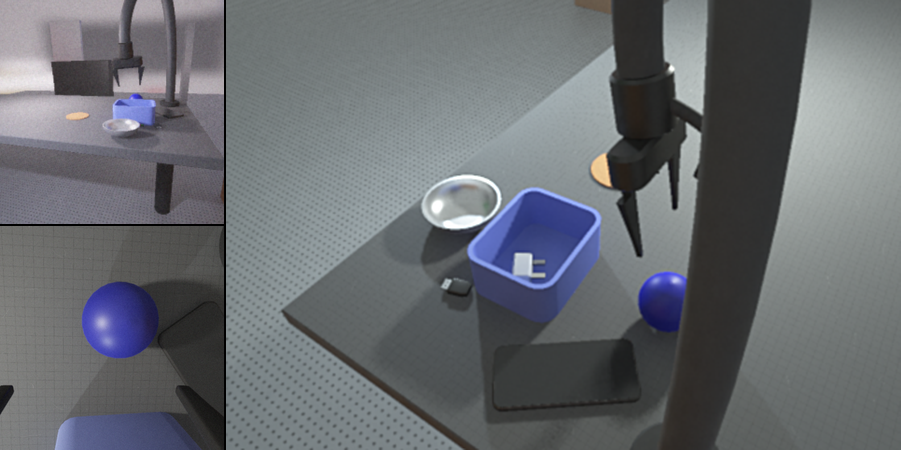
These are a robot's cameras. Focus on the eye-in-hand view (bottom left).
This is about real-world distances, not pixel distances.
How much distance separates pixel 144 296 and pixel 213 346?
118mm

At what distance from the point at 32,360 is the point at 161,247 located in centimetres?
18.0

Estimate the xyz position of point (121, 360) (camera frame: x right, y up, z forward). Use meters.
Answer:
(0.011, -0.025, 0.206)

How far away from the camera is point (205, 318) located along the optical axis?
0.677ft

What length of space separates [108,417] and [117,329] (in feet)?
0.400

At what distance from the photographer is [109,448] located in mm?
160

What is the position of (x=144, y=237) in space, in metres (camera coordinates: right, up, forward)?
(0.032, 0.102, 0.192)

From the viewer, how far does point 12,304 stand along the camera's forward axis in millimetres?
179

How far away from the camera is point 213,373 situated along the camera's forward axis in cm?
21.7

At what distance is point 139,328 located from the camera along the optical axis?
0.136 metres

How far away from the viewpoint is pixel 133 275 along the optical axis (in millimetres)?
195

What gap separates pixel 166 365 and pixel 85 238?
0.161 metres

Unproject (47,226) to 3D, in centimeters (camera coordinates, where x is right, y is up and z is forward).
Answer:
(-6.3, 10.8, 17.5)

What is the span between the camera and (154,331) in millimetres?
149

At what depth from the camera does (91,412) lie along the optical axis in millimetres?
209

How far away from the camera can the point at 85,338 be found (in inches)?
7.72
